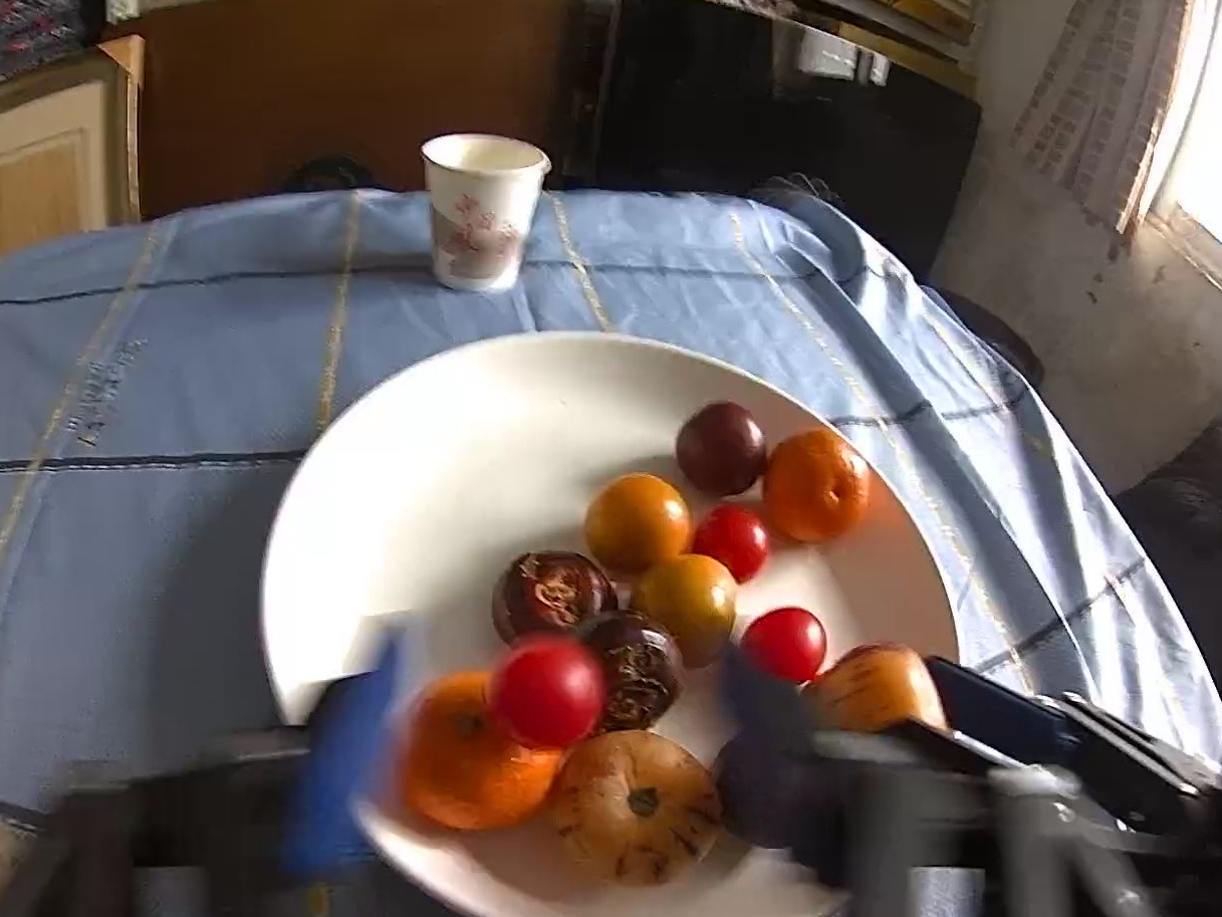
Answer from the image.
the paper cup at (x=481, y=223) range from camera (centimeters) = 33
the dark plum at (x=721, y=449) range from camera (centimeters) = 25
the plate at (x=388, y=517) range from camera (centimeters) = 23
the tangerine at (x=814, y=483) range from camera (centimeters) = 23
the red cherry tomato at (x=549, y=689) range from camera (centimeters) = 12
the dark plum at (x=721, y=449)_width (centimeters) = 4
